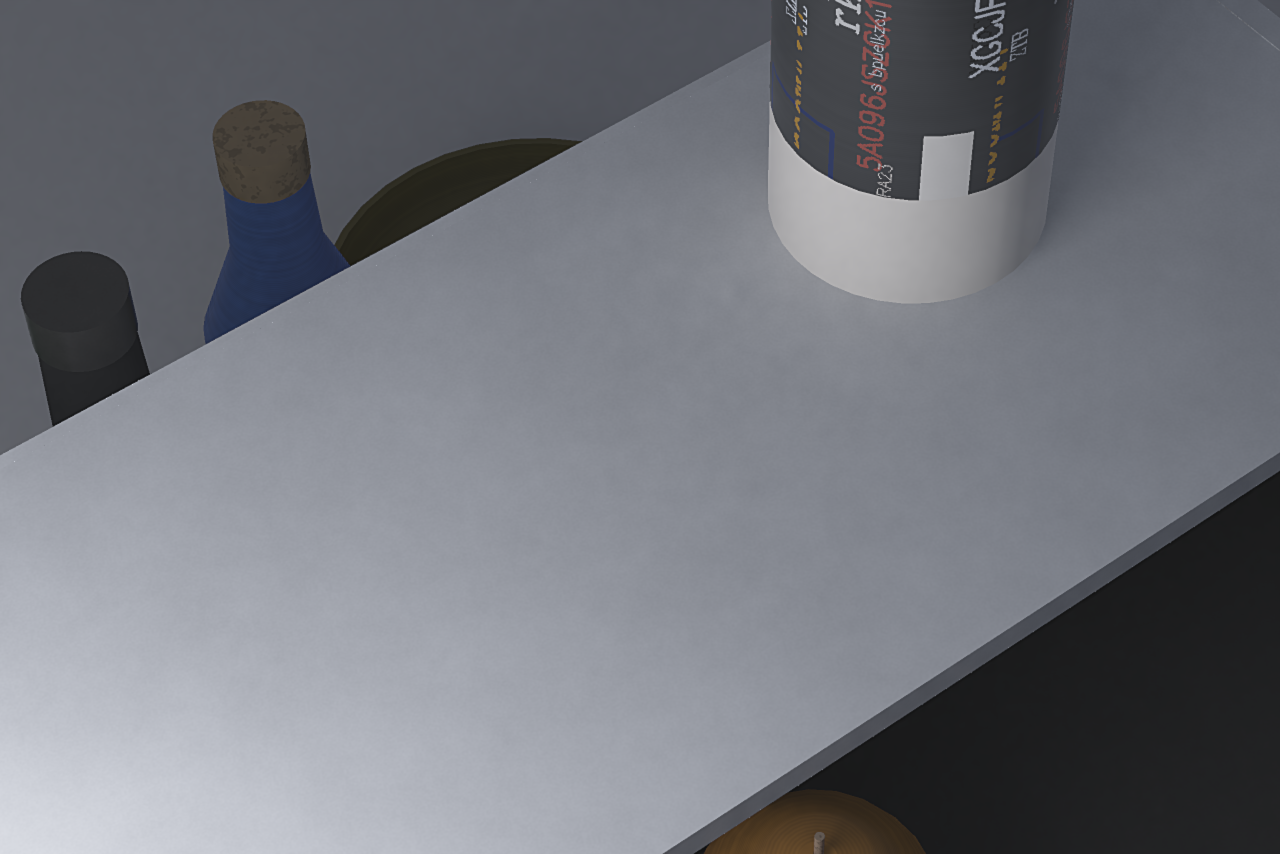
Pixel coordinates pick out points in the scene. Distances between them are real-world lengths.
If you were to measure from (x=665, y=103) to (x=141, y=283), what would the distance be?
0.450 meters

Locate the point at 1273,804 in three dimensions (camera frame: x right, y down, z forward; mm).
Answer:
(172, 102, 820)

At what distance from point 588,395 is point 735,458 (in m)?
0.043

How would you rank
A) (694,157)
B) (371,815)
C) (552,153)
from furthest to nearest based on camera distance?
(552,153)
(694,157)
(371,815)

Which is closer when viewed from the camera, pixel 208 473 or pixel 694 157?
pixel 208 473

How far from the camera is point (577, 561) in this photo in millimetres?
749

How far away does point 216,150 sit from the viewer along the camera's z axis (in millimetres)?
969

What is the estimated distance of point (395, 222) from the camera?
3.974 feet

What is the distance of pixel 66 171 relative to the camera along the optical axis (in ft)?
4.209

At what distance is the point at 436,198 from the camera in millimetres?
1219

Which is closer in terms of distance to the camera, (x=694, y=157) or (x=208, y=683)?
(x=208, y=683)

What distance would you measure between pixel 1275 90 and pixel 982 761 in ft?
0.672

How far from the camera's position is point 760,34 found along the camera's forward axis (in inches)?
52.25

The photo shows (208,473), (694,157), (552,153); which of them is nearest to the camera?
(208,473)

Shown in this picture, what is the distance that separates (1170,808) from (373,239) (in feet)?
1.613

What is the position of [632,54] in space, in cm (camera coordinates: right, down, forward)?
(-0.3, -16.3, 132.1)

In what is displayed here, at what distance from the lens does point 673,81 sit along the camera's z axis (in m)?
1.310

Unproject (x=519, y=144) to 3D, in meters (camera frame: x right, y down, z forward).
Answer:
(-0.049, -0.114, 1.217)

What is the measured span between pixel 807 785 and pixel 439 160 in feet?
1.492

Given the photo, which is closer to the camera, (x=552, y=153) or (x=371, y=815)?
(x=371, y=815)

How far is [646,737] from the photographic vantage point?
716 millimetres

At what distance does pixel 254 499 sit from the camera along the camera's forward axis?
0.763 meters

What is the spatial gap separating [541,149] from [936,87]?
0.496 meters
